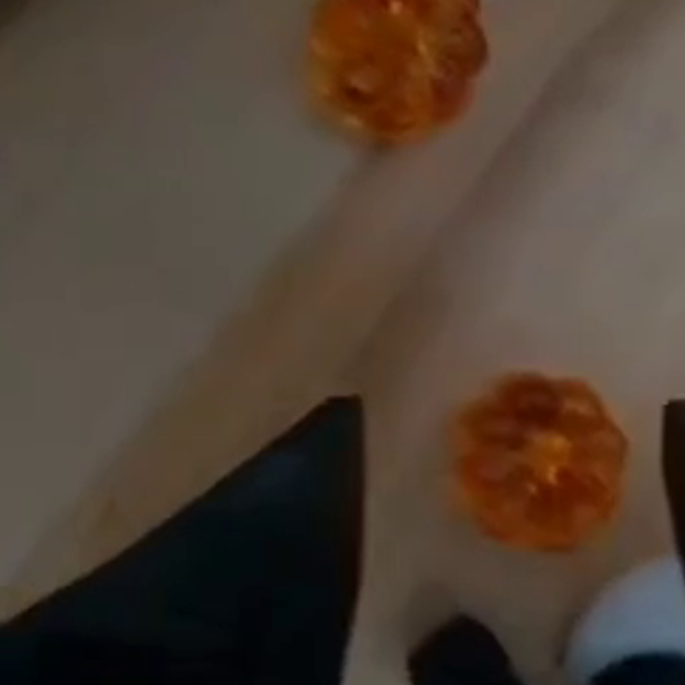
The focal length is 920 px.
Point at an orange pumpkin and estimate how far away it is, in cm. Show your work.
Position in the image: (539, 459)
Endpoints: (539, 375), (539, 550)
Size in pixels = 550 − 375 = 175 px
Actual size ≈ 2.3 cm
Distance = focal length × actual size / size in pixels = 920 × 2.3 / 175 = 12.1 cm
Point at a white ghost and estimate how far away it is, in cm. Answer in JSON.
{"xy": [649, 618], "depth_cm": 12.3}
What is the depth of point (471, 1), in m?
0.116
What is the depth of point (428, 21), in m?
0.114
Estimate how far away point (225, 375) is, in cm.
11.7
